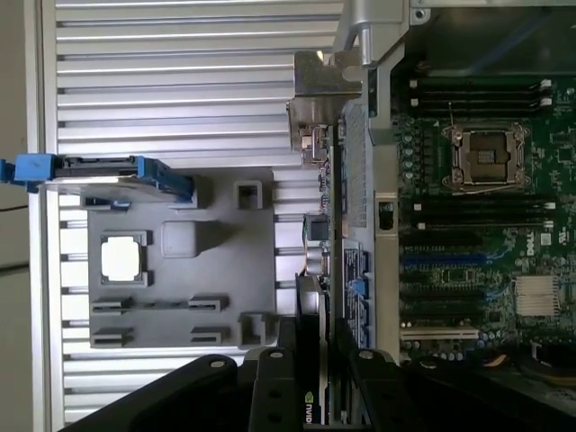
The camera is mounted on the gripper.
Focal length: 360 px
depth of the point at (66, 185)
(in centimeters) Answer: 28.2 centimetres.
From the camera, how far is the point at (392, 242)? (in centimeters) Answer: 24.9 centimetres.
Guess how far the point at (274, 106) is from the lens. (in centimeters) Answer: 42.0 centimetres.
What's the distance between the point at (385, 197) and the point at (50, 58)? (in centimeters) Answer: 43.0 centimetres.
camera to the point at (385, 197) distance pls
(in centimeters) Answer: 24.9 centimetres.
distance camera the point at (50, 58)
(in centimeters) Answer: 42.1 centimetres.
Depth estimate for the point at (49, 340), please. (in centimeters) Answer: 41.9 centimetres.
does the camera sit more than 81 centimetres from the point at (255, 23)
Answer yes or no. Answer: No.
